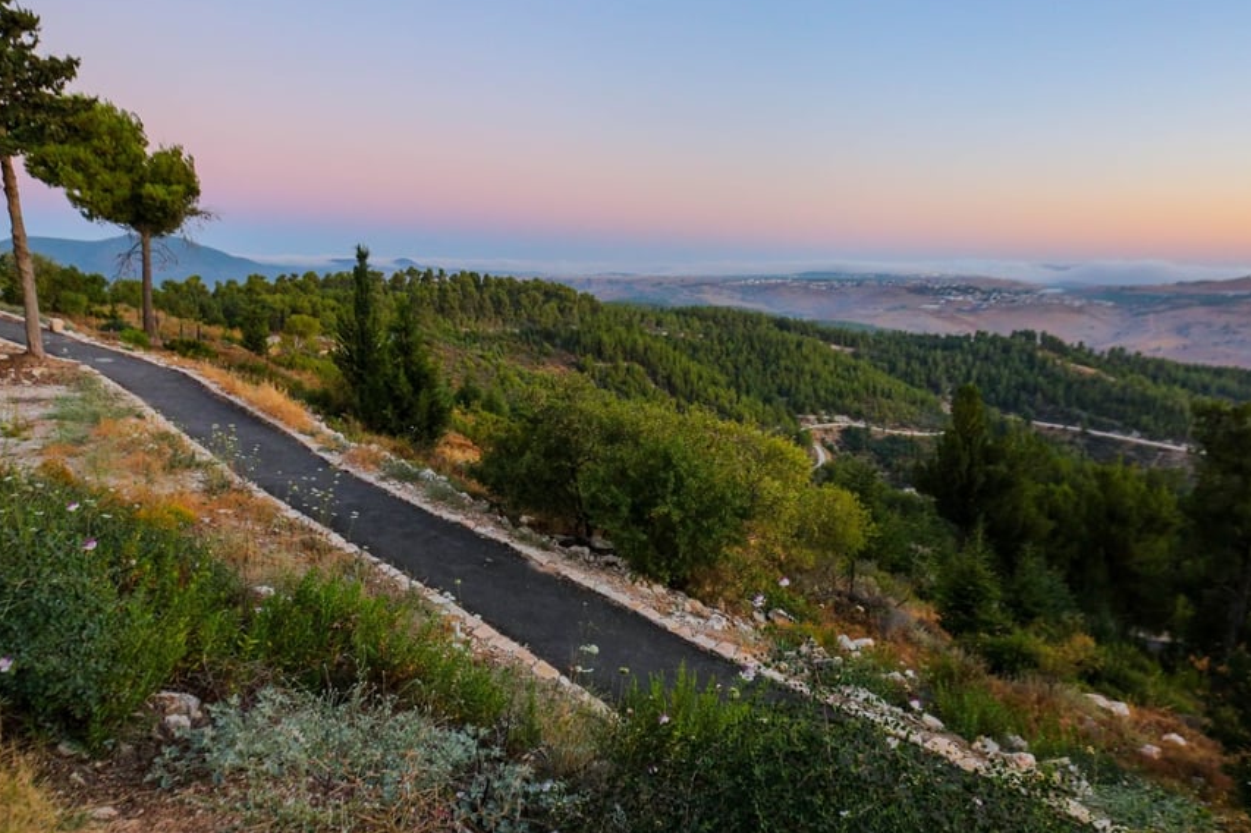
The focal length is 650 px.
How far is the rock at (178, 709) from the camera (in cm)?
350.4
